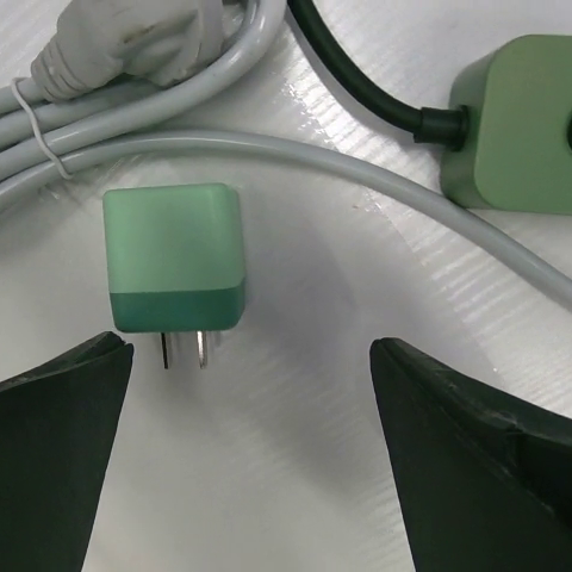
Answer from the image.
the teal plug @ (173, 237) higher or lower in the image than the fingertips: Higher.
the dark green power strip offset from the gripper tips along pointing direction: 3.1 cm.
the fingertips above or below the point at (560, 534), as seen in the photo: Above.
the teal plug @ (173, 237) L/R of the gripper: Left.
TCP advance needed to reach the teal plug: 1.8 cm.
